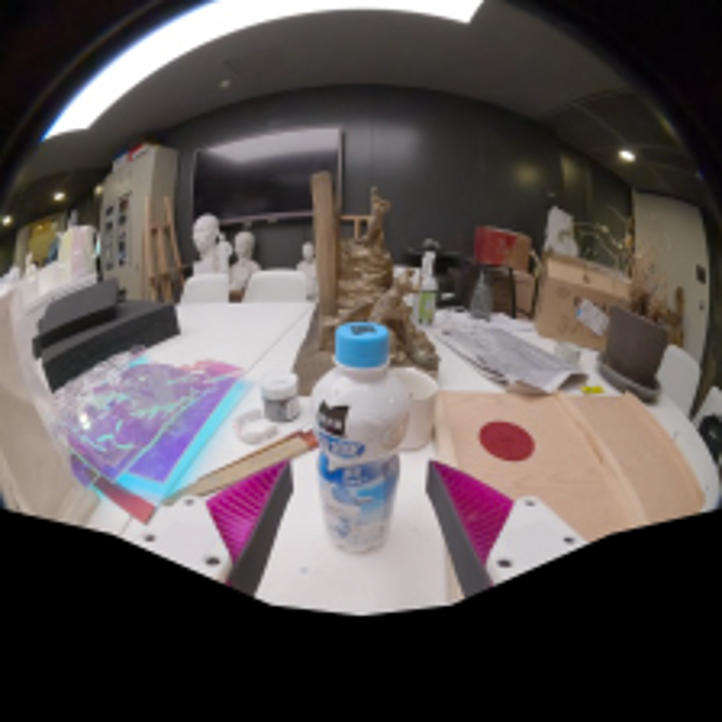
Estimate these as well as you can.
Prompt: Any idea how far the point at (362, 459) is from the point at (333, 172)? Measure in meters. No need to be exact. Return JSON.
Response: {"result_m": 2.5}

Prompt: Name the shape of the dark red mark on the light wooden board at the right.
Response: Round, like a disc

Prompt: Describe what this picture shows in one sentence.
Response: A fisheye view shows a blue-capped white and blue bottle standing between two magenta-lined gripper jaws on a cluttered white table, with a brown sculpture, pale busts and a wall-mounted screen behind it.

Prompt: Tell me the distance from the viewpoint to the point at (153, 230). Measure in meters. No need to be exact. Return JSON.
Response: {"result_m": 1.9}

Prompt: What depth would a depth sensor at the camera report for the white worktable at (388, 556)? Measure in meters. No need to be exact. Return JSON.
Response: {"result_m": 0.2}

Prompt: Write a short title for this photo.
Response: Bottle Between Gripper Jaws

